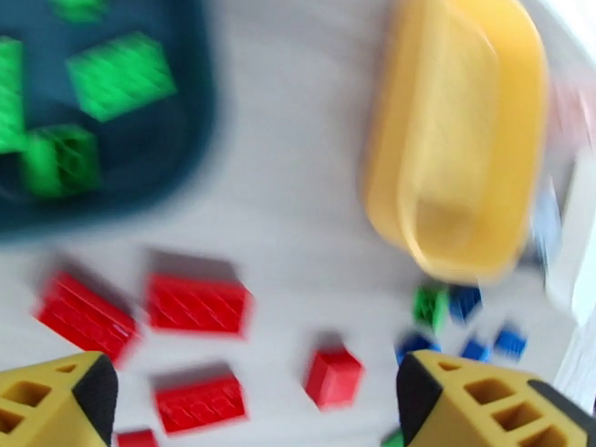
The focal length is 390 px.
- Looking from the camera, where would a wedge on the small green lego located at (61, 154) stop it from drifting sideways into the blue lego located at (416, 342), right or left?
= right
- Which way, rightward or leftward in the camera's view, must the blue lego located at (416, 342) be slid to knock into the small green lego located at (61, 154)?
= leftward
- To slide the yellow container located at (452, 167) to the nearest side edge of the photo, which way should it move, right or left?
= right
- Cropping in from just one edge, from which edge, top or bottom, would the blue lego located at (416, 342) survive longer than the small green lego located at (61, 154)?
= top
